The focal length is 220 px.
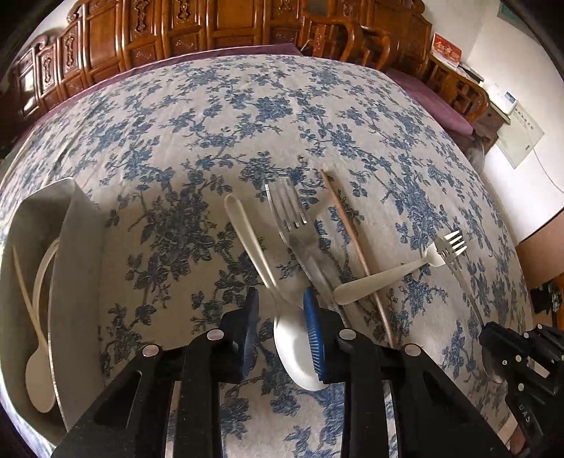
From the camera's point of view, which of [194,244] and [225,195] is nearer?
[194,244]

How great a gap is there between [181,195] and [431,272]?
235 millimetres

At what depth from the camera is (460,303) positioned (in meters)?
0.15

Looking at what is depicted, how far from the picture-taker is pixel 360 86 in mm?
327

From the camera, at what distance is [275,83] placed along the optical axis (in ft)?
0.93

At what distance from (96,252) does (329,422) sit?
216 mm

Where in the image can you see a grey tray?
[79,275]

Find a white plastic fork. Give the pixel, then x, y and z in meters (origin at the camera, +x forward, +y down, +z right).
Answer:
[388, 275], at (0.149, 0.027, 0.081)

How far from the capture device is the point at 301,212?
17.4 cm

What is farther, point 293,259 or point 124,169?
point 124,169

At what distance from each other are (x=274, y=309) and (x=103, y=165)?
251 millimetres

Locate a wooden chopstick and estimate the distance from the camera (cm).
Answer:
[356,247], 16.4 cm

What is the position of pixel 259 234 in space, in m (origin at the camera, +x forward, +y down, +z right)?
(0.162, -0.004, -0.017)

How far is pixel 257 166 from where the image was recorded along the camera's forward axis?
192mm

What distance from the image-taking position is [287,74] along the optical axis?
12.21 inches

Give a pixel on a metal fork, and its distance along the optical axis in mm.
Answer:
(287, 208), 175 mm

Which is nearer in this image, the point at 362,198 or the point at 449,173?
the point at 362,198

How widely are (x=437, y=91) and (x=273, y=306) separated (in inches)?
57.00

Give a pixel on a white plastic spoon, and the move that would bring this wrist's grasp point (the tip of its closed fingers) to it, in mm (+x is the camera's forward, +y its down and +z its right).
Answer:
(247, 233), offset (29, -40, -25)

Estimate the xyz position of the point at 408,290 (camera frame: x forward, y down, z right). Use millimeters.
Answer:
(153, 42, 104)

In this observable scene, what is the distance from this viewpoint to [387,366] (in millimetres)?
61

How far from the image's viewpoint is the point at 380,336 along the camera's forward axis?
0.444 feet
